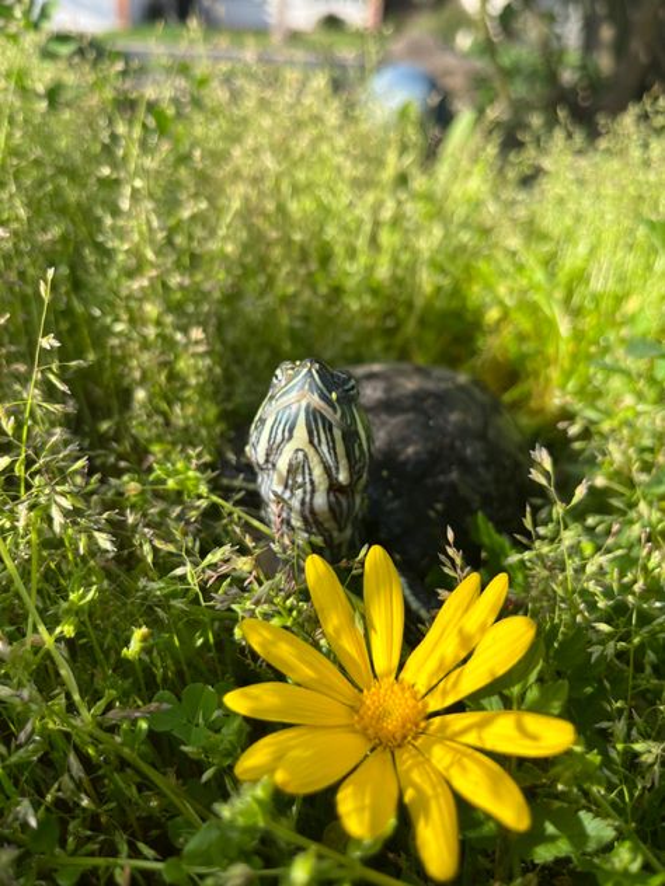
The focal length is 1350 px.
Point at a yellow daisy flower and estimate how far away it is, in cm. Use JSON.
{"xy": [396, 711], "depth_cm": 24.3}
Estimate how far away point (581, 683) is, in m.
0.271
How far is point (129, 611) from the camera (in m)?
0.275
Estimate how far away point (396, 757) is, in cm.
23.7
